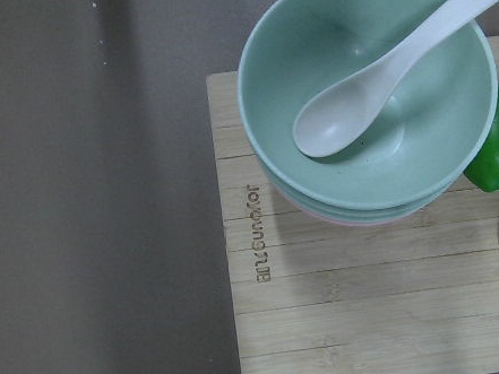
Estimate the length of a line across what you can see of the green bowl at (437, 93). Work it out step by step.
Actual span ~ 13.7 cm
Edges: (276, 2), (451, 183)
Span in pixels = sqrt((451 - 276)**2 + (183 - 2)**2) = 252 px
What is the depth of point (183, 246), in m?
0.38
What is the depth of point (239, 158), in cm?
38.0
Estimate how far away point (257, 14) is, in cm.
39.7
